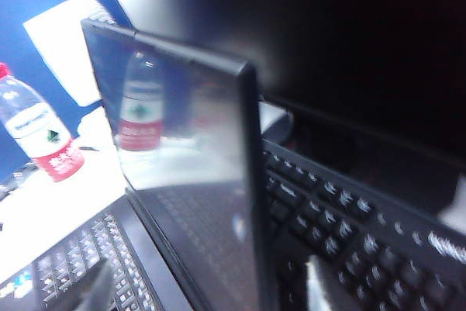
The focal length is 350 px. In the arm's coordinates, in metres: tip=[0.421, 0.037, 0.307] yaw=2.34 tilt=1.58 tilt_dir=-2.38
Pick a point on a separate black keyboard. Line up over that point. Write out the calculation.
Separate black keyboard: pixel (355, 226)
Going straight down, the gripper lands: below the picture
Offset right in the picture ≈ 0.051 m
Offset up in the picture ≈ 0.151 m
Picture right, in the arm's axes = (cos(yaw), sin(yaw)) = (cos(2.34), sin(2.34)) = (-0.696, 0.718)
Picture up, in the arm's axes = (-sin(yaw), cos(yaw)) = (-0.718, -0.696)
Move = offset right × picture right + offset up × picture up = 0.051 × (-0.696, 0.718) + 0.151 × (-0.718, -0.696) = (-0.144, -0.068) m
New position = tip + move = (0.421, 0.037) + (-0.144, -0.068) = (0.277, -0.031) m
Length of the move = √((-0.144)² + (-0.068)²) = 0.159 m
Already lined up (within 0.02 m)? 0.159 ≥ 0.02, so no
